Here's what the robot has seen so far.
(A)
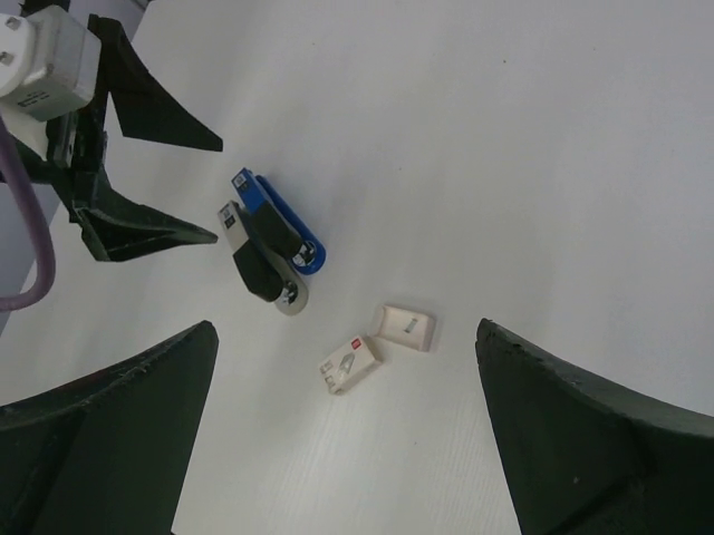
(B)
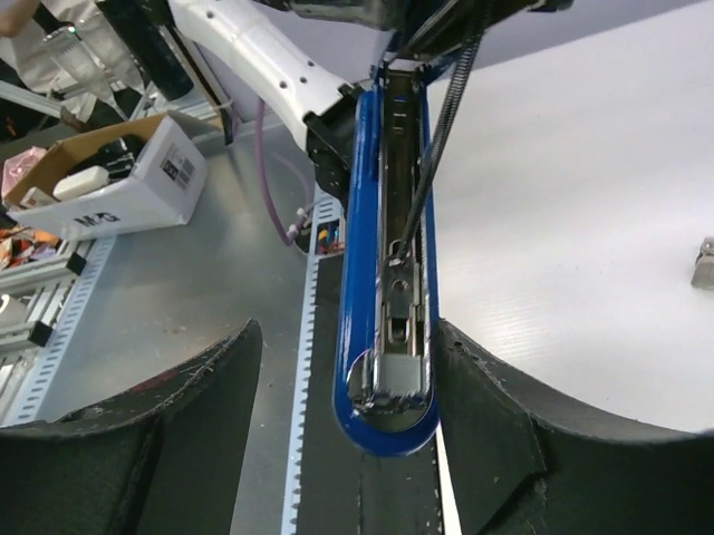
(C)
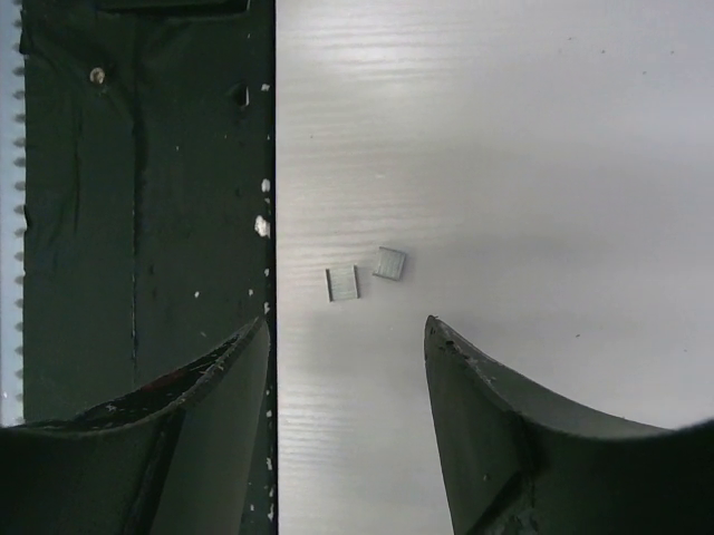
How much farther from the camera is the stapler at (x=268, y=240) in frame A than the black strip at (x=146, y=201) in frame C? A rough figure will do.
222 millimeters.
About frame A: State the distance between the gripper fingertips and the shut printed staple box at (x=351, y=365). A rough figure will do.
244 millimeters.
